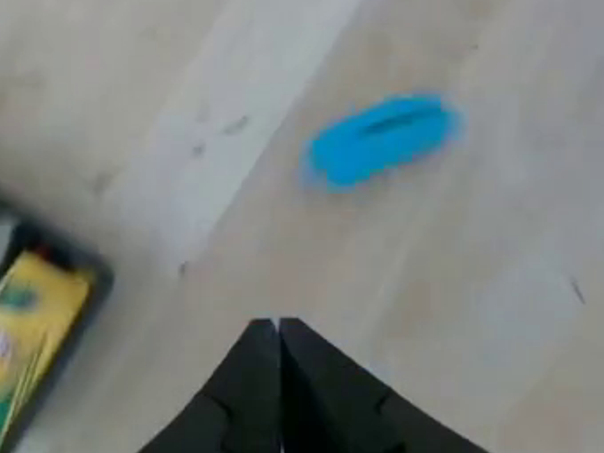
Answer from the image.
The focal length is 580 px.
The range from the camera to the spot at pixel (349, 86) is 9 inches.
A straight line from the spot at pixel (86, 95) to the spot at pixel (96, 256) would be 3 inches long.
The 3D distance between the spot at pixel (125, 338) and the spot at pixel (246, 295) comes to 2 inches.
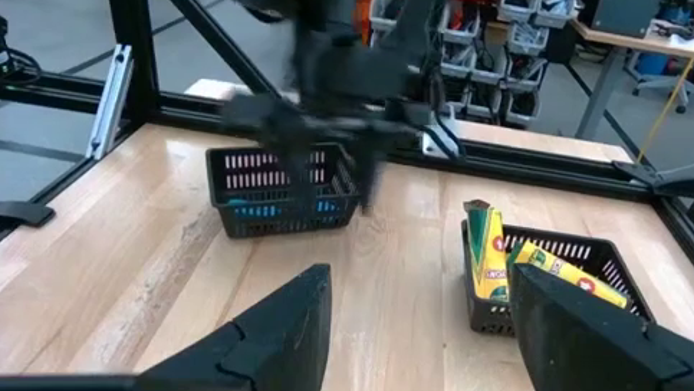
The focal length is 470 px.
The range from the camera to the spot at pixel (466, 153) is 26 inches.
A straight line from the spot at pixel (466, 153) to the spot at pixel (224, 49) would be 14 inches long.
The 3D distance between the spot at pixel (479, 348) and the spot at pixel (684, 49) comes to 85 inches.
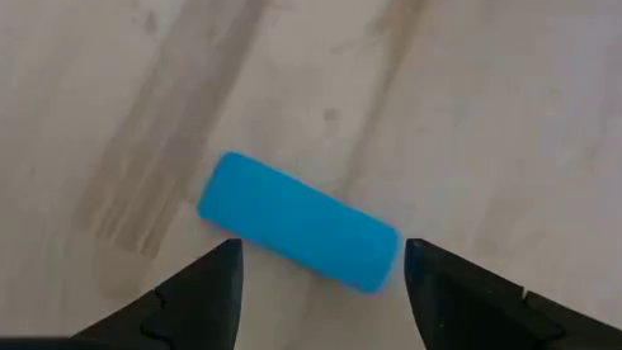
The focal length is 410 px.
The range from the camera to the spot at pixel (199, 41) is 5 inches.
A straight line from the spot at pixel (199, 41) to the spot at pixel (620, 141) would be 6 inches long.
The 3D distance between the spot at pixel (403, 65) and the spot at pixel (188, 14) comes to 3 inches.
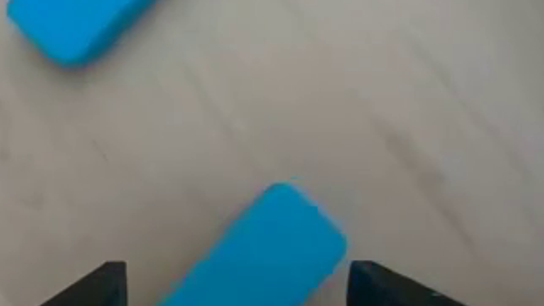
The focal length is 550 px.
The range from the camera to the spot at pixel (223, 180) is 5 inches.
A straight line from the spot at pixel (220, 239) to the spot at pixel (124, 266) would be 1 inch long.
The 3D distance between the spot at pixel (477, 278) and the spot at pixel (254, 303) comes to 2 inches.
